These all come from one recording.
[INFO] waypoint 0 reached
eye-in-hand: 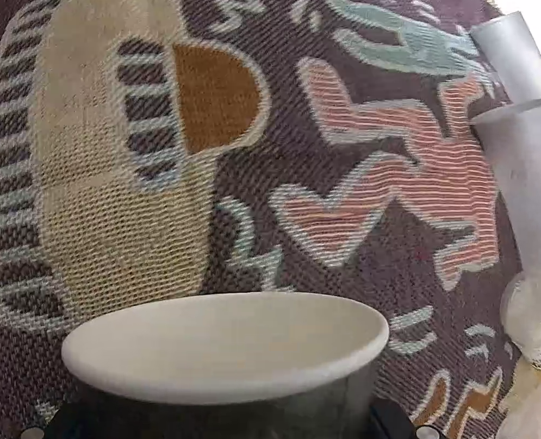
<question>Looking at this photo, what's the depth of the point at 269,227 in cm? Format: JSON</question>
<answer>{"answer_cm": 14.6}</answer>
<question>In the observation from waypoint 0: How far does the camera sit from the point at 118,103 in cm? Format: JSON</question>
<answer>{"answer_cm": 13.0}</answer>
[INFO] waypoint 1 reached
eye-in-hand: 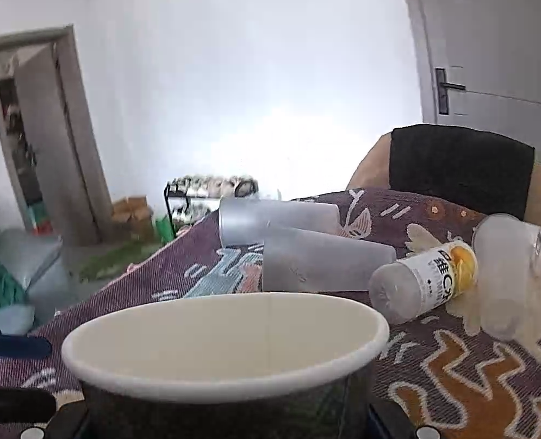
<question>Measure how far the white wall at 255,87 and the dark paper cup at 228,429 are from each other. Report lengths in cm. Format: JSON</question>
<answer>{"answer_cm": 205.3}</answer>
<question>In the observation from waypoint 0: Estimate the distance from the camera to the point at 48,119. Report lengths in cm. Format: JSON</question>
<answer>{"answer_cm": 11.8}</answer>
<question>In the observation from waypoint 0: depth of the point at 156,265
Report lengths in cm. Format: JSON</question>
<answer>{"answer_cm": 12.5}</answer>
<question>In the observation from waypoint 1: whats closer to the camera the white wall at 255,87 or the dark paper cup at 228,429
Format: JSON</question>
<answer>{"answer": "dark paper cup"}</answer>
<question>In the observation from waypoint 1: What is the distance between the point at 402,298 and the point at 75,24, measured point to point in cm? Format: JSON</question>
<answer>{"answer_cm": 322.9}</answer>
